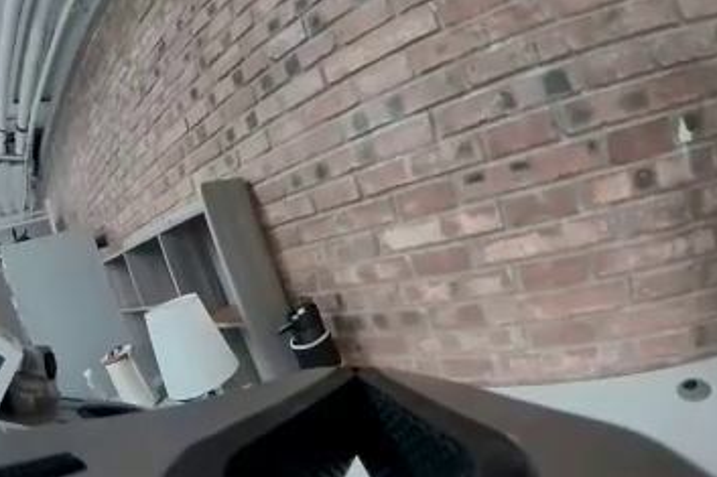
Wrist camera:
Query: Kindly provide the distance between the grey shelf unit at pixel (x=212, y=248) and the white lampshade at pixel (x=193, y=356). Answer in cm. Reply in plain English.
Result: The 3D distance between the grey shelf unit at pixel (x=212, y=248) and the white lampshade at pixel (x=193, y=356) comes to 38.5 cm.
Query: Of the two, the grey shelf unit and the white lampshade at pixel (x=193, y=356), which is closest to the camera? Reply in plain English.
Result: Looking at the grey shelf unit and the white lampshade at pixel (x=193, y=356), what sits nearer the lens is the white lampshade.
